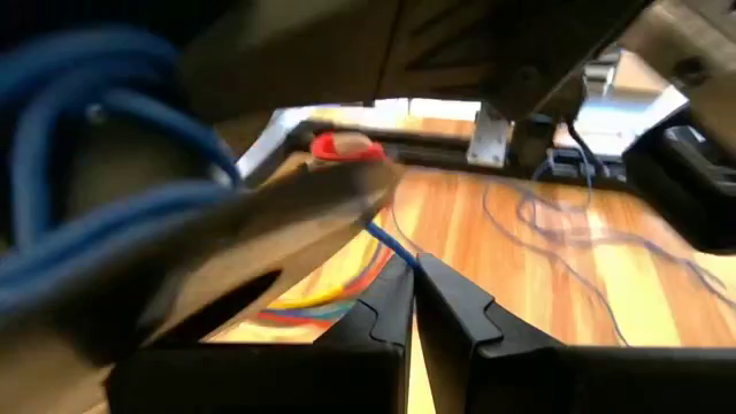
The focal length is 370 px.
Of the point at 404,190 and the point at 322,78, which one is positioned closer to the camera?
the point at 322,78

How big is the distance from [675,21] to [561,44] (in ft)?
0.078

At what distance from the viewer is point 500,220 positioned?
0.471 metres

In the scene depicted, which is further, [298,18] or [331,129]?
[331,129]

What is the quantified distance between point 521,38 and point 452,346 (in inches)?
2.68

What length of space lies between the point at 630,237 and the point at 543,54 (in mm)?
448

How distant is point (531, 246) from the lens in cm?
43.2

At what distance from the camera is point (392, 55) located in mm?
76

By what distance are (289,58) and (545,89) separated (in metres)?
0.061

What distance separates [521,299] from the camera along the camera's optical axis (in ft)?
1.236

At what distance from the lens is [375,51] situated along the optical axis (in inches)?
2.84

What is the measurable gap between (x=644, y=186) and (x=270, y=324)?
0.335 metres

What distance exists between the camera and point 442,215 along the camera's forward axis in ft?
1.593

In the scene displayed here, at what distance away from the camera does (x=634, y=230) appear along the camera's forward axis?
0.444m

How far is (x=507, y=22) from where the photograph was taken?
3.23 inches

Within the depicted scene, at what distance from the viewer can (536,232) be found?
0.451 metres

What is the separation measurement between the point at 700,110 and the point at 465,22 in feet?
0.188

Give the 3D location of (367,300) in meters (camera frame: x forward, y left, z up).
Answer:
(0.074, 0.001, -0.018)

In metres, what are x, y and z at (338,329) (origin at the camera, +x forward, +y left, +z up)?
(0.064, 0.006, -0.020)

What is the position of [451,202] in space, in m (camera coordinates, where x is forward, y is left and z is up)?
(0.504, -0.108, 0.010)

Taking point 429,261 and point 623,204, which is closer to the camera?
point 429,261

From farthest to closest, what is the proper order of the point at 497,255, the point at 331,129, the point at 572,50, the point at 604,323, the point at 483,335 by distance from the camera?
the point at 331,129 → the point at 497,255 → the point at 604,323 → the point at 572,50 → the point at 483,335

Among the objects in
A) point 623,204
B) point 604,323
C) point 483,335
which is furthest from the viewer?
point 623,204
